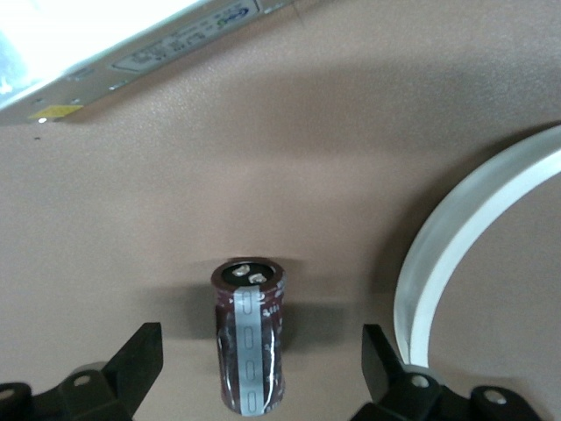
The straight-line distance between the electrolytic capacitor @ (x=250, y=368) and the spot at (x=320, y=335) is 0.042 metres.
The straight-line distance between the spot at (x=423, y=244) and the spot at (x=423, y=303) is 0.023 metres.
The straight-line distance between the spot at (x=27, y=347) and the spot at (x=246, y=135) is 0.156 metres.
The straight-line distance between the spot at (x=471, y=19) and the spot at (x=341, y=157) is 0.065 metres.
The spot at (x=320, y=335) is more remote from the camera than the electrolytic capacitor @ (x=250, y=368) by 0.028 metres.
